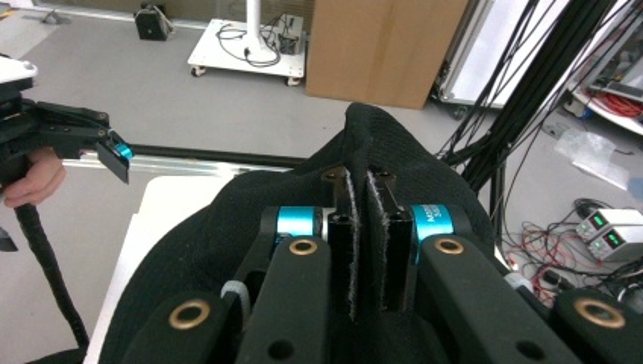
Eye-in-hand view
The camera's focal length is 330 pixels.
Question: The spot at pixel (478, 55): less than 3.2 m from camera? Yes or no?
Answer: Yes

Question: I want to know how far the spot at pixel (231, 163) is from the camera.
Answer: 1.48 m

Question: Would the spot at pixel (304, 102) be farther from the viewpoint than the small units at (607, 228)? Yes or no?
Answer: Yes

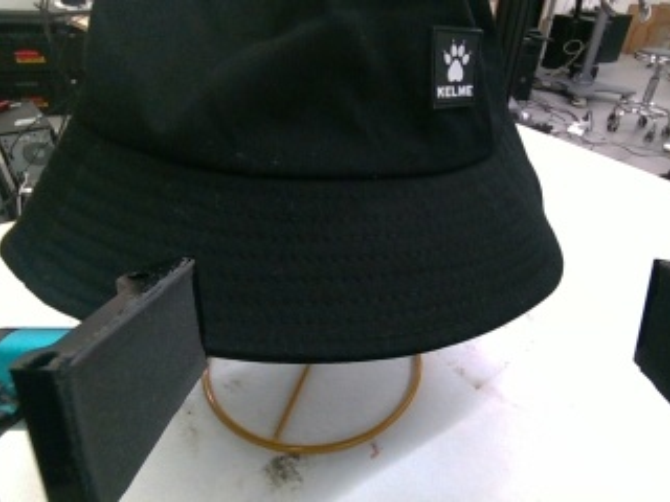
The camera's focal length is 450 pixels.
Question: The spot at pixel (229, 162): less than 0.2 m from camera? Yes or no?
Answer: Yes

Question: I want to know how far the spot at pixel (91, 95) is from the camera.
Answer: 0.19 m

Question: Would the spot at pixel (645, 80) be farther from the viewpoint than the spot at pixel (549, 348)? Yes or no?
Answer: Yes

